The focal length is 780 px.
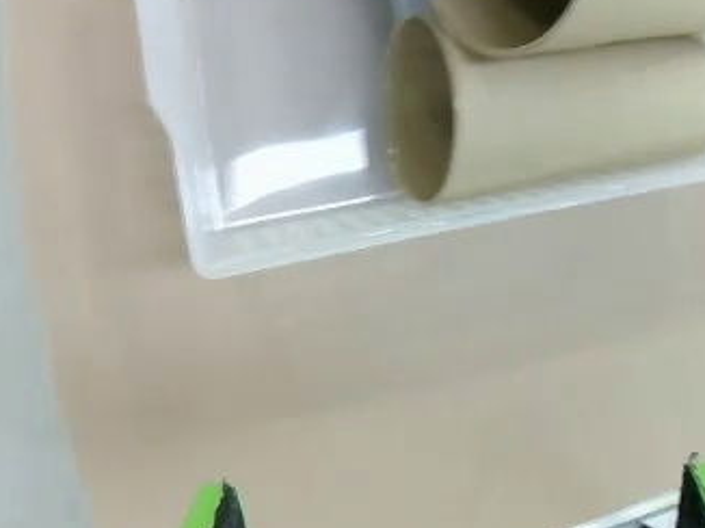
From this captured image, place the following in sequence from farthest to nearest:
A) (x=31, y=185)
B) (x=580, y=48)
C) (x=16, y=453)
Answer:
1. (x=16, y=453)
2. (x=31, y=185)
3. (x=580, y=48)

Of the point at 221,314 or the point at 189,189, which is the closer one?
the point at 189,189

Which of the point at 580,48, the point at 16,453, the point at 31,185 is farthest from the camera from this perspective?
the point at 16,453

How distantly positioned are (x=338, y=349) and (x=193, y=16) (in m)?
0.18

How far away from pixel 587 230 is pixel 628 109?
0.10 m

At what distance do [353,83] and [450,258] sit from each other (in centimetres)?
10.2

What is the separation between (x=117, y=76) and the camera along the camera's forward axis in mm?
358

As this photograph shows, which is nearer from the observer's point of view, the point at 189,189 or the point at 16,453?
the point at 189,189

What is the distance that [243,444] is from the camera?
388 mm

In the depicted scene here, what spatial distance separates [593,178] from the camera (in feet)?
1.19

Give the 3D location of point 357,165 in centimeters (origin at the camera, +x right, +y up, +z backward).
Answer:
(0.2, 4.8, -38.4)

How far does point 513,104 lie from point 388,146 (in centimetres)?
9.2

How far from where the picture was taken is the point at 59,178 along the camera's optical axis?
1.171 ft

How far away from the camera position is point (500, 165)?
1.034 feet

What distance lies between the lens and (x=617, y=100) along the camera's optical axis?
32.4 centimetres

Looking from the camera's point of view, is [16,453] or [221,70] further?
[16,453]

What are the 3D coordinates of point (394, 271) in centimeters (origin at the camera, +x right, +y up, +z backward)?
(2.1, -0.4, -39.5)

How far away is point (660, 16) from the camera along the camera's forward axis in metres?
0.29

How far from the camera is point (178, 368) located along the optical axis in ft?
1.24

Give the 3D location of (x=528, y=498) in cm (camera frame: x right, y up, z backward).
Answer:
(9.8, -13.4, -42.5)

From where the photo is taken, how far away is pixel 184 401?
1.245 ft

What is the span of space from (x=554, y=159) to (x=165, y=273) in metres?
0.19

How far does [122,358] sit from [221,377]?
0.05 metres
